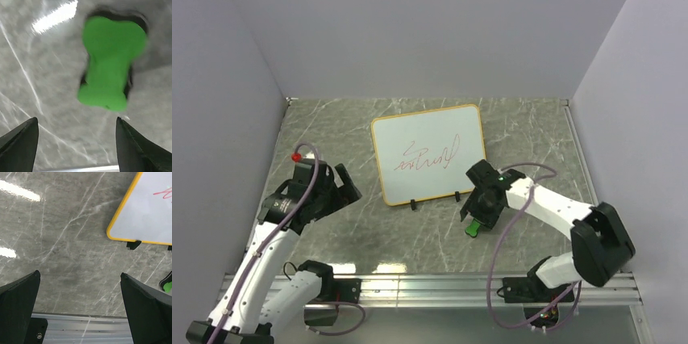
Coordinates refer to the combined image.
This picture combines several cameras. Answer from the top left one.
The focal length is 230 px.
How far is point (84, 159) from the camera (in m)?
0.282
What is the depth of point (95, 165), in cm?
28.7
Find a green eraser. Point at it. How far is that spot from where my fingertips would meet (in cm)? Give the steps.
Where the fingertips would meet: at (76, 125), depth ≈ 14.9 cm
Green eraser: at (110, 66), depth ≈ 14.0 cm
Forward = object depth − fingertip depth = 14.0 − 14.9 = -0.9 cm
Right of the fingertips ≈ 2.1 cm
Down from the fingertips ≈ -3.7 cm
Distance = √(forward² + right² + down²) = √((-0.9)² + 2.1² + (-3.7)²) = 4.3 cm
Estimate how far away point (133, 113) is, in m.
0.201
